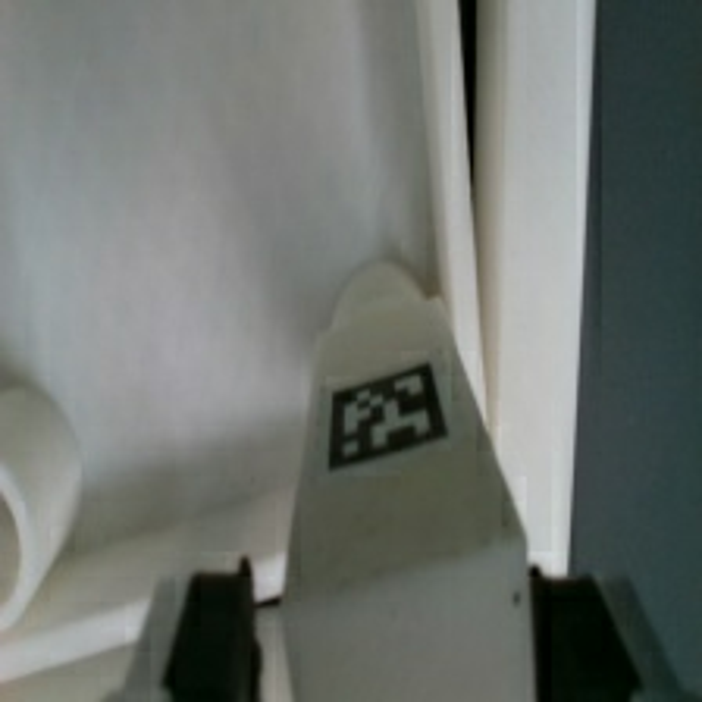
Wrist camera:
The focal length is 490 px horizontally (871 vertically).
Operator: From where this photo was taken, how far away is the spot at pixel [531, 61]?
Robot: 115 mm
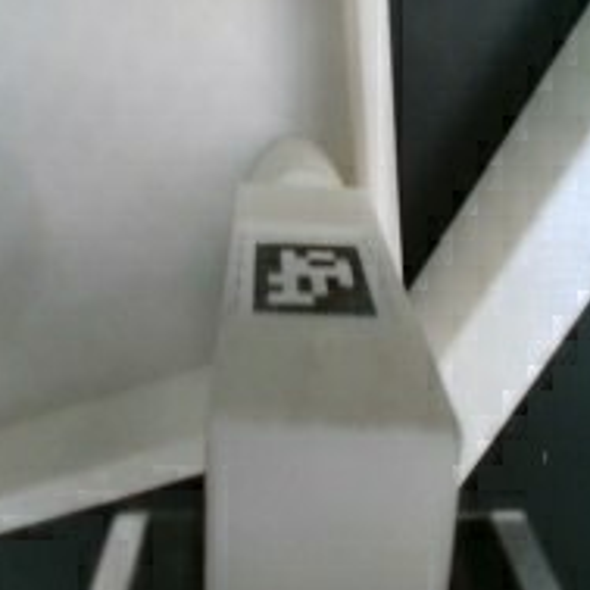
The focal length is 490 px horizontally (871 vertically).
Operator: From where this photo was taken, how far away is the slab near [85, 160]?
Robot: 139 mm
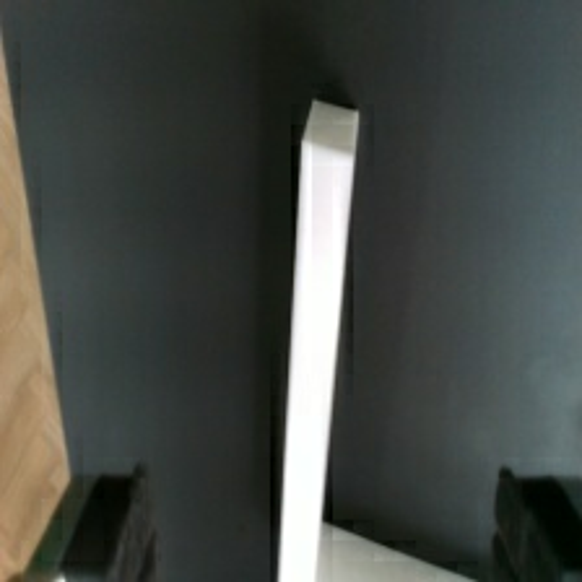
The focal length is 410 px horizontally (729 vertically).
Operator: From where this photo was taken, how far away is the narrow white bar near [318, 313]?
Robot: 178 mm
